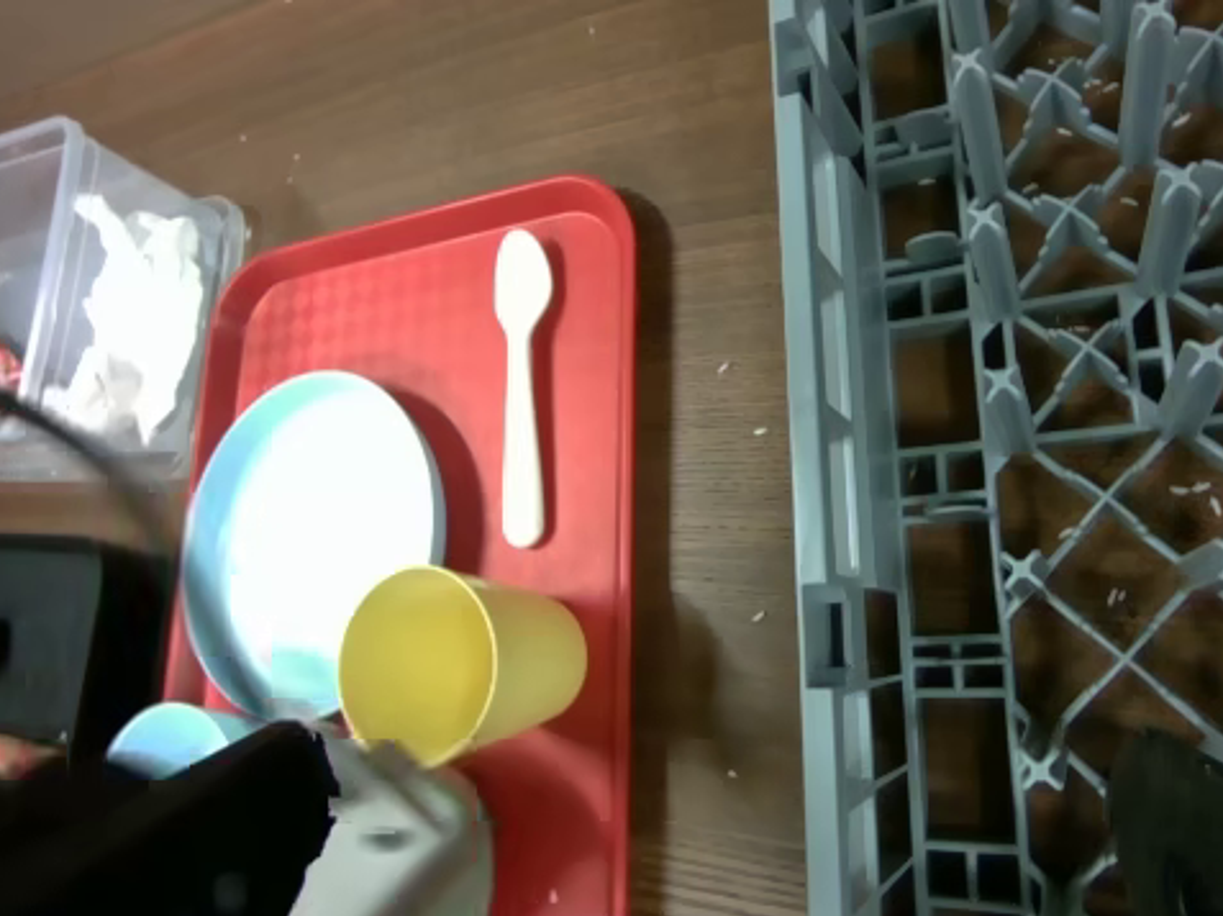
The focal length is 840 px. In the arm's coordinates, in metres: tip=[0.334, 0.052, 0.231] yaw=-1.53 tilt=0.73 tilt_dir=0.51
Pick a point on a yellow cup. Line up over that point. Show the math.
Yellow cup: at (457, 660)
Where the gripper would land: (951, 678)
Offset right in the picture ≈ -0.200 m
Offset up in the picture ≈ 0.002 m
Picture right, in the arm's axes = (cos(yaw), sin(yaw)) = (cos(-1.53), sin(-1.53)) = (0.041, -0.999)
Picture up, in the arm's axes = (-sin(yaw), cos(yaw)) = (0.999, 0.041)
Move = offset right * picture right + offset up * picture up = -0.200 * (0.041, -0.999) + 0.002 * (0.999, 0.041) = (-0.006, 0.200) m
New position = tip + move = (0.334, 0.052) + (-0.006, 0.200) = (0.328, 0.252) m
Length of the move = sqrt((-0.006)^2 + 0.200^2) = 0.200 m
Lined up to begin with (within 0.02 m)? 0.200 >= 0.02, so no
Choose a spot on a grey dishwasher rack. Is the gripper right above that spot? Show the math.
Grey dishwasher rack: at (1134, 386)
Where the gripper would land: (951, 678)
Offset right in the picture ≈ 0.068 m
Offset up in the picture ≈ 0.101 m
Picture right, in the arm's axes = (cos(yaw), sin(yaw)) = (cos(-1.53), sin(-1.53)) = (0.041, -0.999)
Picture up, in the arm's axes = (-sin(yaw), cos(yaw)) = (0.999, 0.041)
Move = offset right * picture right + offset up * picture up = 0.068 * (0.041, -0.999) + 0.101 * (0.999, 0.041) = (0.104, -0.064) m
New position = tip + move = (0.334, 0.052) + (0.104, -0.064) = (0.438, -0.012) m
Length of the move = sqrt(0.104^2 + (-0.064)^2) = 0.122 m
Lined up (within 0.02 m)? 0.122 >= 0.02, so no
